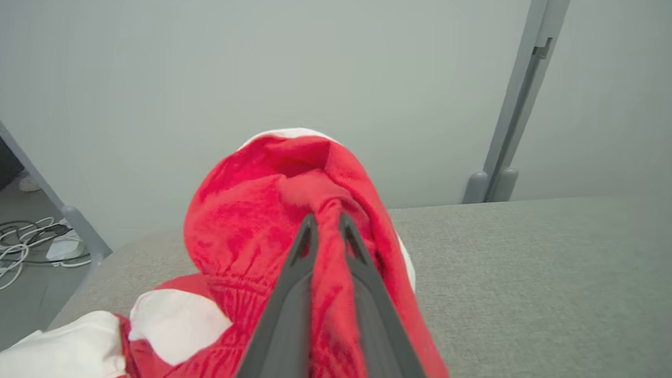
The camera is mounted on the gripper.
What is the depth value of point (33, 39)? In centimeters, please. Approximately 37.9 cm.
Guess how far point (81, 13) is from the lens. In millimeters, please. It's about 366 mm away.
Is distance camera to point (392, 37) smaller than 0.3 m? no
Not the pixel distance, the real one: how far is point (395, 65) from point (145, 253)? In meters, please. It comes to 0.423 m.
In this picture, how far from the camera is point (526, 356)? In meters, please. Looks like 0.197 m.
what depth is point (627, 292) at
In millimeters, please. The depth is 230 mm.
